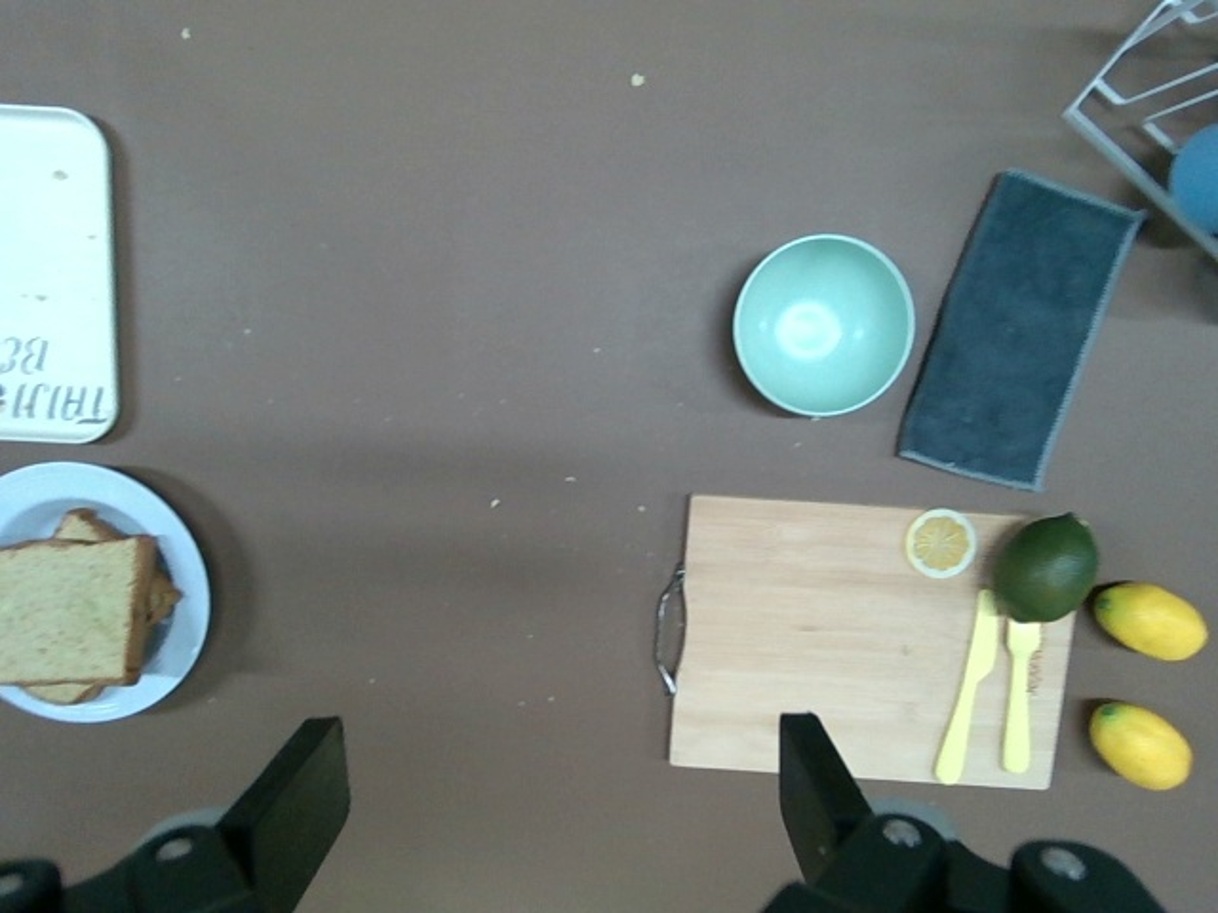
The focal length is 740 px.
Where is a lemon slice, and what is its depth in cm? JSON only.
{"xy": [941, 541], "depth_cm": 60.3}
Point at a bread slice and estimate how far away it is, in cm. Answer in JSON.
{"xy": [73, 598], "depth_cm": 56.4}
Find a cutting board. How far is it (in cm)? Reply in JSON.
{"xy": [809, 613], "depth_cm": 61.3}
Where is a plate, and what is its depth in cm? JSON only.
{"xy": [40, 493], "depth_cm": 59.3}
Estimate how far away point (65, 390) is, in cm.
60.8
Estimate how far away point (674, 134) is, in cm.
58.1
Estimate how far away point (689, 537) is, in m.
0.607
